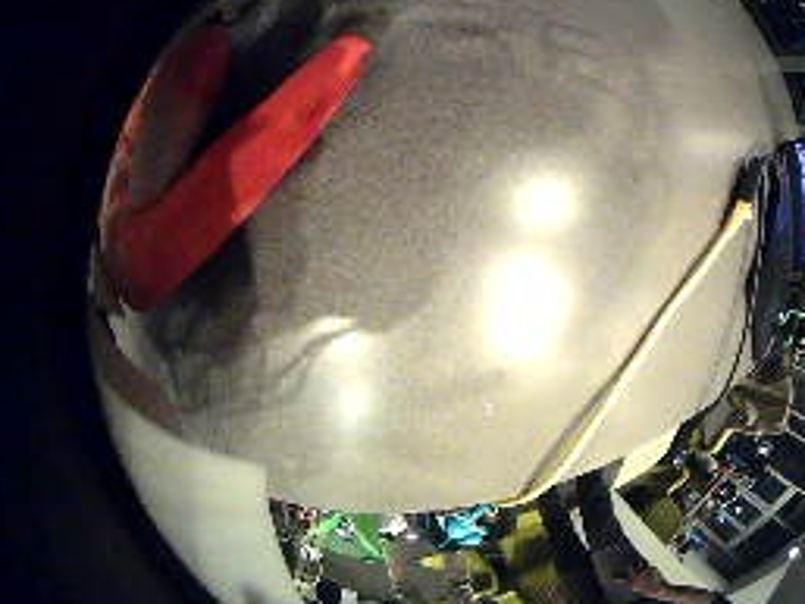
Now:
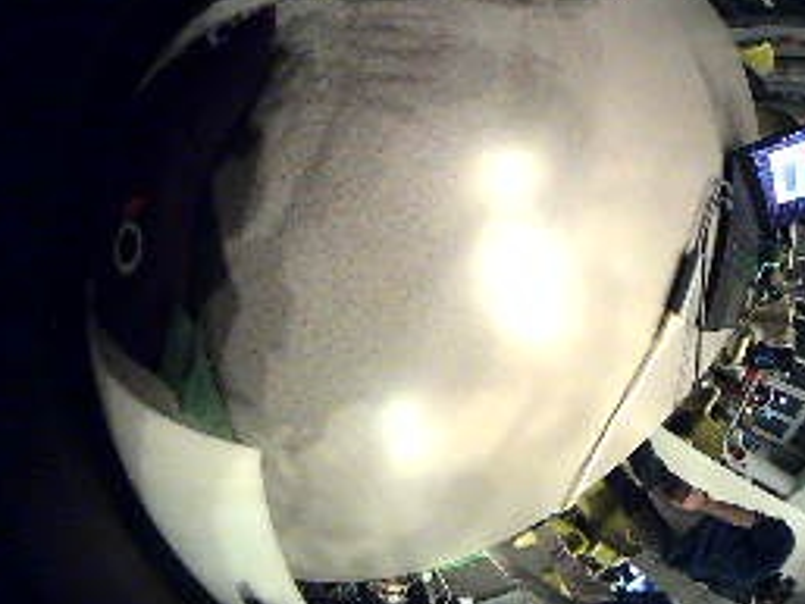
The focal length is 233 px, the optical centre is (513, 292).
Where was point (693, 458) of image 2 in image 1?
[644, 533]
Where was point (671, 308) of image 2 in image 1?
[735, 198]
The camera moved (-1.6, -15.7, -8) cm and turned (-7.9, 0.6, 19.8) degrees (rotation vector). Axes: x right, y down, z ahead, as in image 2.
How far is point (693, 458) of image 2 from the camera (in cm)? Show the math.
In image 1: (644, 533)
Lens distortion: too large to triangulate
Depth ≈ 135.9 cm
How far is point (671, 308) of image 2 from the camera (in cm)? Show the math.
In image 1: (735, 198)
Lens distortion: too large to triangulate
Depth ≈ 19.3 cm
